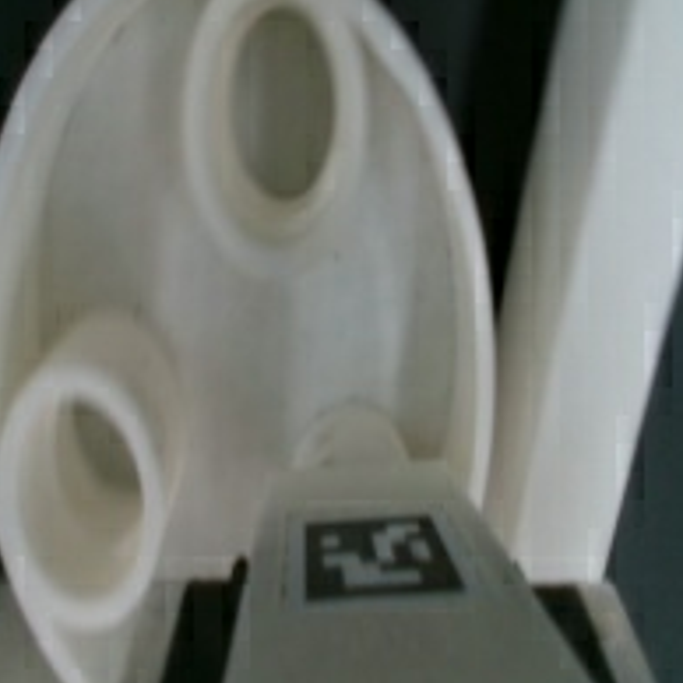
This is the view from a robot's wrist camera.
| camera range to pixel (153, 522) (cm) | 11.5 |
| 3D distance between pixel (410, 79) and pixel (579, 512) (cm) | 6.0 |
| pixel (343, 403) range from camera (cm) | 13.3 |
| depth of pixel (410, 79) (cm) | 10.7 |
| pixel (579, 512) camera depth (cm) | 11.4 |
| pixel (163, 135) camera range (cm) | 12.2 |
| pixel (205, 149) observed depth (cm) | 11.6 |
